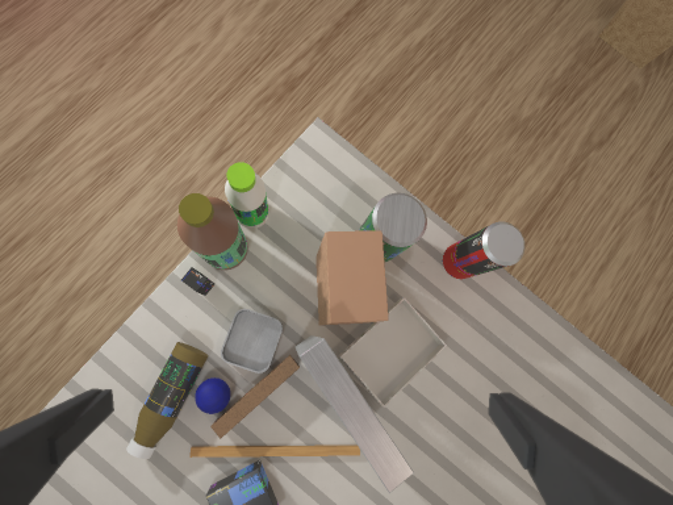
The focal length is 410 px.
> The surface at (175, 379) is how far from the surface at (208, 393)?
4.3 cm
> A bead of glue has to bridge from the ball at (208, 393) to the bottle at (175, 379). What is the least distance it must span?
0.6 cm
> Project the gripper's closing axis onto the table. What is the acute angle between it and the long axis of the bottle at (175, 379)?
66 degrees
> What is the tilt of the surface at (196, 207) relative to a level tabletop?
0 degrees
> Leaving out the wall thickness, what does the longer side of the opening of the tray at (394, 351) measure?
11.4 cm
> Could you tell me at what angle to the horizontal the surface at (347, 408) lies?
0 degrees
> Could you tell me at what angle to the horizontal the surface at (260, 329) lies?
0 degrees
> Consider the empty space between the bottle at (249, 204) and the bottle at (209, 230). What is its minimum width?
0.8 cm
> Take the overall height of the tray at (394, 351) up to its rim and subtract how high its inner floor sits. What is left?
2.2 cm
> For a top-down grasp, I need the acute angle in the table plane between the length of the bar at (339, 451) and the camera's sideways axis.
1 degree
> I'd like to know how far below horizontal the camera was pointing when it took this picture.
77 degrees
